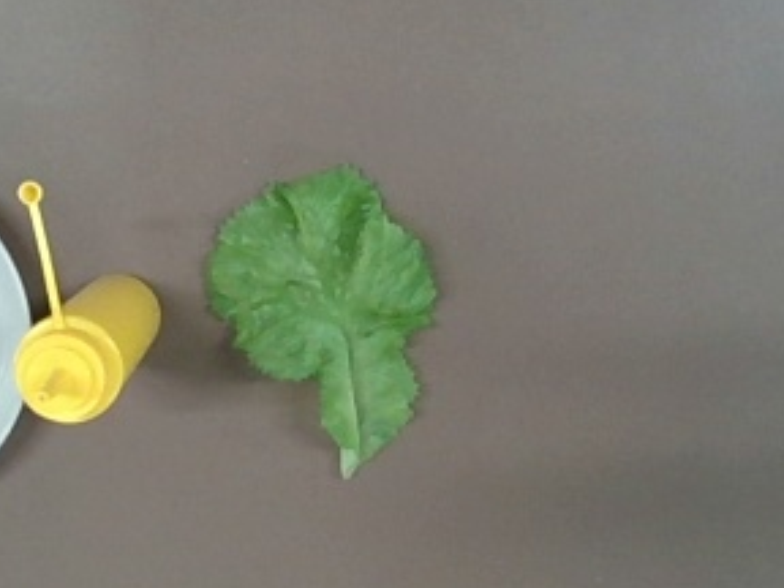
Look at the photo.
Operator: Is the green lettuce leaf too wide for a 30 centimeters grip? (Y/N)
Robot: N
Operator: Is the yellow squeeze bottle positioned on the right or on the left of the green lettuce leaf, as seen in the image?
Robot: left
